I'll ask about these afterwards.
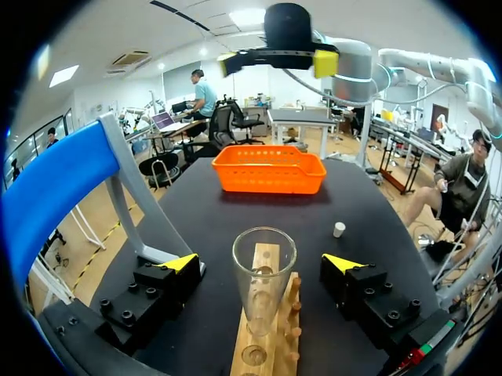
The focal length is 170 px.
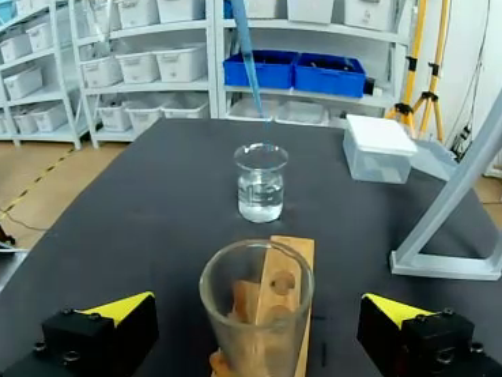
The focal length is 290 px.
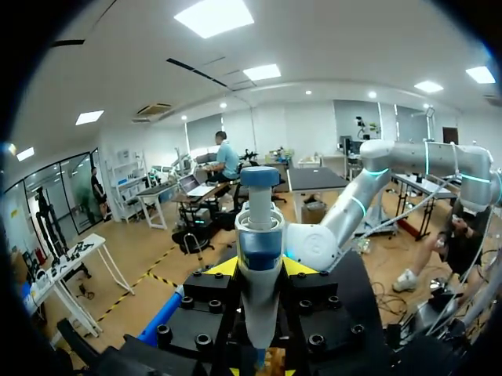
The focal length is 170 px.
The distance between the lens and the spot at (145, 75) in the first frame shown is 3.48 m.
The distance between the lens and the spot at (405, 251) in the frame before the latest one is 0.28 m.
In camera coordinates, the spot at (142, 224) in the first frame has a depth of 0.35 m.
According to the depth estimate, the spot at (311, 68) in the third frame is 2.22 m from the camera.
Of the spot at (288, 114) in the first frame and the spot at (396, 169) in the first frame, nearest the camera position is the spot at (288, 114) in the first frame.
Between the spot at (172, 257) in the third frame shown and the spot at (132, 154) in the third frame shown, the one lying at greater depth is the spot at (132, 154) in the third frame shown.
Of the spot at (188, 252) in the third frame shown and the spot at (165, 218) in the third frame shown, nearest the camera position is the spot at (188, 252) in the third frame shown.
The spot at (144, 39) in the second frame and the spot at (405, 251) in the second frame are 2.54 m apart.
